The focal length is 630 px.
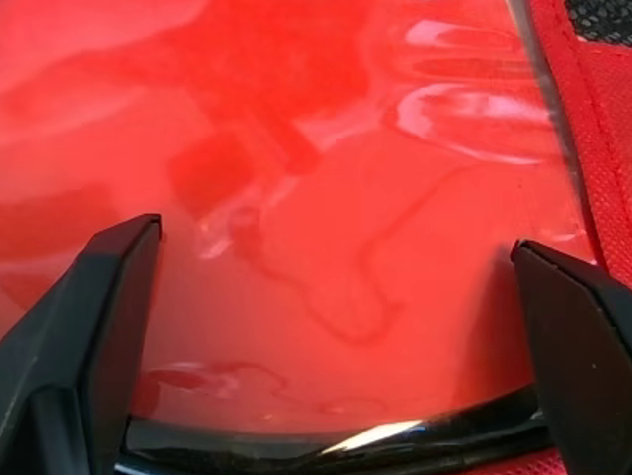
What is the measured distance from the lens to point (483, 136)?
0.476 feet

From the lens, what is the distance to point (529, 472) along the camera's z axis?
0.372 feet

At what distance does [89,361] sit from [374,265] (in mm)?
66

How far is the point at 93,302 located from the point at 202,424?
3.8 cm

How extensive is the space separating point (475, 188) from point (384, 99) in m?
0.031

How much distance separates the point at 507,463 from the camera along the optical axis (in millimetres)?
114

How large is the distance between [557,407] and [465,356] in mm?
22

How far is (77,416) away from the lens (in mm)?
78

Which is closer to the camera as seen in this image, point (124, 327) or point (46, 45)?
point (124, 327)

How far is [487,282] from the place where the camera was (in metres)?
0.132

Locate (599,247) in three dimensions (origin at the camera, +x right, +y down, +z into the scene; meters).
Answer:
(0.062, 0.002, 0.141)

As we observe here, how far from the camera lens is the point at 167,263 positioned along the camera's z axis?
5.08 inches

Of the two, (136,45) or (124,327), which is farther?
(136,45)

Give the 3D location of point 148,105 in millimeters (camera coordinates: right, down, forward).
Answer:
(-40, -31, 147)

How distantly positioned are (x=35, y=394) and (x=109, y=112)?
88 millimetres

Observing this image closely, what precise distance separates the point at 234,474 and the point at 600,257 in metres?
0.090

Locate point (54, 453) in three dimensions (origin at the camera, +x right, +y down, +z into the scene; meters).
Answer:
(-0.033, 0.027, 0.079)

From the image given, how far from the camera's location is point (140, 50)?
0.502ft

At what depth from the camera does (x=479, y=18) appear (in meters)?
0.163

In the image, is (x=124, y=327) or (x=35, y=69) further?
(x=35, y=69)

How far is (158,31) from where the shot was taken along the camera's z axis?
156mm
